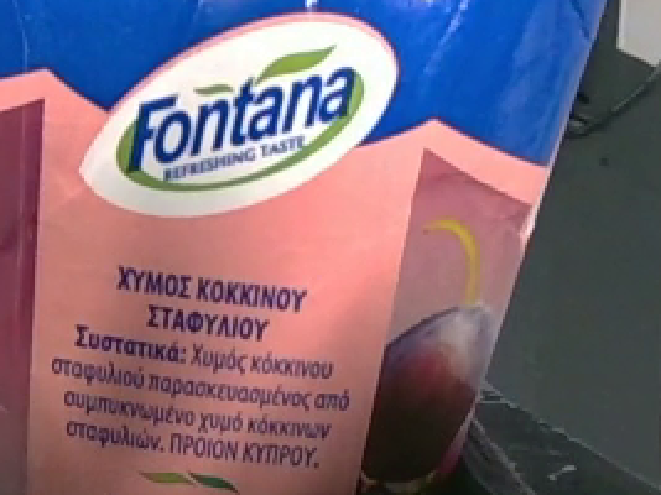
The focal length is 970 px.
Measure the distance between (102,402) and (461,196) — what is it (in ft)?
0.113

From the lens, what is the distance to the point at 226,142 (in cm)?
7.4

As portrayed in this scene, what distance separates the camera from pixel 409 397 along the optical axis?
8.6 cm

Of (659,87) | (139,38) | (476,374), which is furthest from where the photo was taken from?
(659,87)

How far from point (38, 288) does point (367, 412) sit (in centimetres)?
3.0

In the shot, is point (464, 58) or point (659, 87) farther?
point (659, 87)

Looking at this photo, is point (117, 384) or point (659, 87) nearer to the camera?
point (117, 384)

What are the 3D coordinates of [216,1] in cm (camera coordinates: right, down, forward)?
(-0.8, -1.8, 7.0)

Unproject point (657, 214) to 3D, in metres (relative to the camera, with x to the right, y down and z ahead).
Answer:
(0.134, -0.014, 0.415)

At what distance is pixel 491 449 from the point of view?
0.095m

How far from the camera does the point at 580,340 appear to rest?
1.224 feet

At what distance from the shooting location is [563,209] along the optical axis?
0.398 meters

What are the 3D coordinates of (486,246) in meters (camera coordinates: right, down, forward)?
(0.013, 0.000, 0.084)

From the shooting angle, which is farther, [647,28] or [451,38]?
[647,28]

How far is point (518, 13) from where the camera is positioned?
7.5 cm

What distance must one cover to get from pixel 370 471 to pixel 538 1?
0.042m

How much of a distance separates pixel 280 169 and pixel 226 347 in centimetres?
1.6

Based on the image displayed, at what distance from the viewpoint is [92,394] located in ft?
0.266

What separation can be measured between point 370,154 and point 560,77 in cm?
1.8

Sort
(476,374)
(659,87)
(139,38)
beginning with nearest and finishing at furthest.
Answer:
(139,38) < (476,374) < (659,87)

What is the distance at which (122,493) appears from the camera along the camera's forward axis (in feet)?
0.277

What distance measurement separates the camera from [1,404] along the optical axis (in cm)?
8.3

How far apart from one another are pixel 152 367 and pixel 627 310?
0.333m
